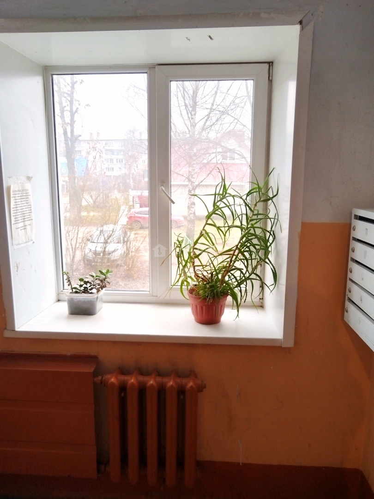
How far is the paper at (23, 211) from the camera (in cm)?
199.6
